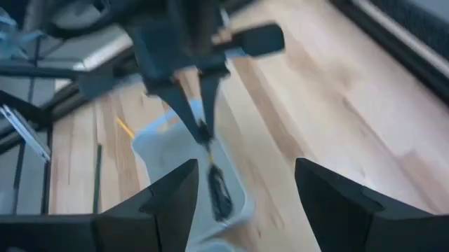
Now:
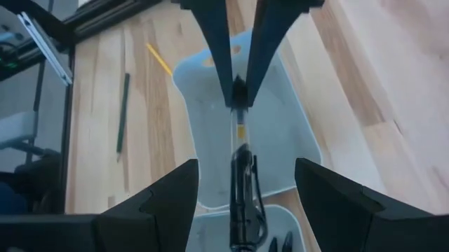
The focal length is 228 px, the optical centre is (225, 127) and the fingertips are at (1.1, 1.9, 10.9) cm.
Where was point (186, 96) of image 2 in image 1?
[146, 158]
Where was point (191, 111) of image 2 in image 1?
[151, 171]
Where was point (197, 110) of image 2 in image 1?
[156, 166]
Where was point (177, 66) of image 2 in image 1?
[136, 135]
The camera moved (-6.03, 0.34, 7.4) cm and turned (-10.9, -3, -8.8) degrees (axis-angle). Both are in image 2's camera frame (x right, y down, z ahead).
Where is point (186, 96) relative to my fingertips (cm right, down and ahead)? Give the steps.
In image 1: (146, 158)
Lens distortion: small
With the camera's turn undone = (146, 158) rotated by (10.9, 3, 8.8) degrees = (159, 103)
Disparity in x = 159 - 186 = -27 px
Pixels from centre = 159 - 225 = -66 px
Depth = (focal length * move right - pixels from centre * move ahead) / disparity = (228 * (-6.03) - (-66) * 7.4) / (-27) = (-1374.84 - (-488.4)) / (-27) = -886.44 / (-27) = 32.8 cm
Right of the camera = (x - centre x) * depth / focal length = (186 - 225) * 32.8 / 228 = -5.6 cm
Down from the camera = (y - centre y) * depth / focal length = (96 - 127) * 32.8 / 228 = -4.5 cm
From the fingertips = (right, down, depth) - fingertips = (-5.6, -4.5, 32.8) - (1.1, 1.9, 10.9) = (-6.7, -6.4, 21.9) cm
Between the fingers? no
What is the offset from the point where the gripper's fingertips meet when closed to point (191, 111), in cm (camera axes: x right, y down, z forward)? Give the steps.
In image 1: (151, 171)
Lens distortion: small
With the camera's turn undone = (151, 171) rotated by (10.9, 3, 8.8) degrees = (162, 116)
Disparity in x = 162 - 191 = -29 px
Pixels from centre = 162 - 225 = -63 px
Depth = (focal length * move right - pixels from centre * move ahead) / disparity = (228 * (-6.03) - (-63) * 7.4) / (-29) = (-1374.84 - (-466.2)) / (-29) = -908.64 / (-29) = 31.3 cm
Right of the camera = (x - centre x) * depth / focal length = (191 - 225) * 31.3 / 228 = -4.7 cm
Down from the camera = (y - centre y) * depth / focal length = (111 - 127) * 31.3 / 228 = -2.2 cm
From the fingertips = (right, down, depth) - fingertips = (-4.7, -2.2, 31.3) - (1.1, 1.9, 10.9) = (-5.8, -4.1, 20.4) cm
Between the fingers? no
